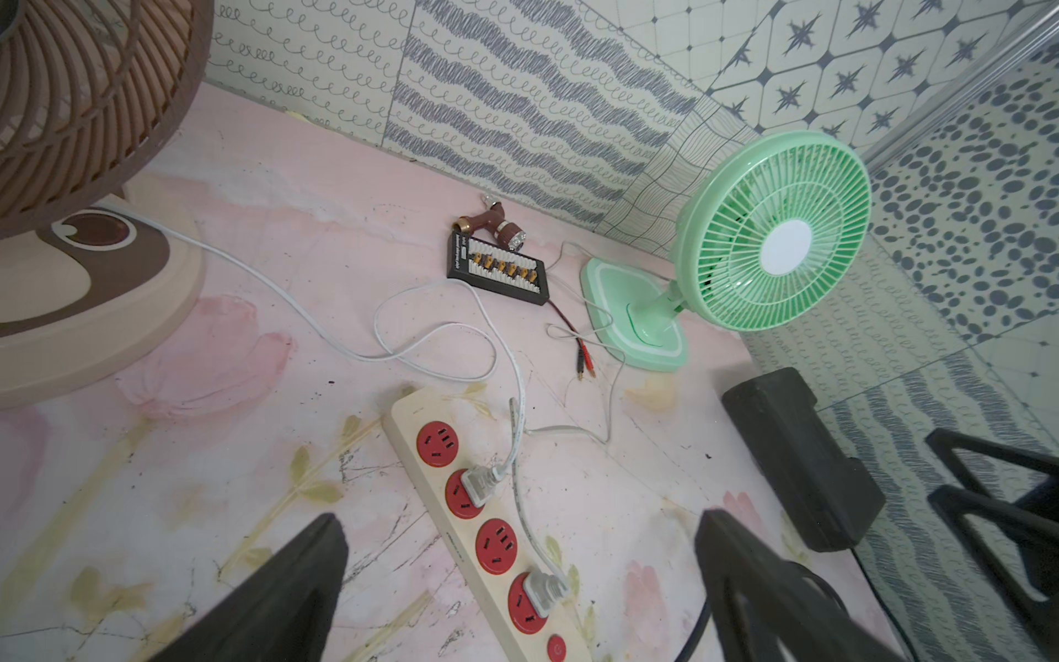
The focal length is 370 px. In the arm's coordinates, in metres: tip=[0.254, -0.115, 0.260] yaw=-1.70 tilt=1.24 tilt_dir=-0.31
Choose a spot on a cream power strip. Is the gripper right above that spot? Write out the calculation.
Cream power strip: at (483, 534)
Spot straight below the gripper: (360, 623)
Error right in the picture ≈ 0.075 m
Error up in the picture ≈ 0.055 m
Picture right, in the arm's axes = (cos(yaw), sin(yaw)) = (cos(-1.70), sin(-1.70)) = (-0.129, -0.992)
Picture up, in the arm's axes = (-sin(yaw), cos(yaw)) = (0.992, -0.129)
Move = error right × picture right + error up × picture up = 0.075 × (-0.129, -0.992) + 0.055 × (0.992, -0.129) = (0.045, -0.081) m
Target = tip + move = (0.254, -0.115) + (0.045, -0.081) = (0.299, -0.196) m
Length of the move = √(0.045² + (-0.081)²) = 0.093 m
Lined up (within 0.02 m)? 0.093 ≥ 0.02, so no
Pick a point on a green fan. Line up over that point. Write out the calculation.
Green fan: at (774, 219)
Spot straight below the gripper: (360, 623)
Error right in the picture ≈ 0.295 m
Error up in the picture ≈ 0.317 m
Picture right, in the arm's axes = (cos(yaw), sin(yaw)) = (cos(-1.70), sin(-1.70)) = (-0.129, -0.992)
Picture up, in the arm's axes = (-sin(yaw), cos(yaw)) = (0.992, -0.129)
Move = error right × picture right + error up × picture up = 0.295 × (-0.129, -0.992) + 0.317 × (0.992, -0.129) = (0.276, -0.334) m
Target = tip + move = (0.254, -0.115) + (0.276, -0.334) = (0.530, -0.449) m
Length of the move = √(0.276² + (-0.334)²) = 0.433 m
Lined up to begin with (within 0.02 m)? 0.433 ≥ 0.02, so no
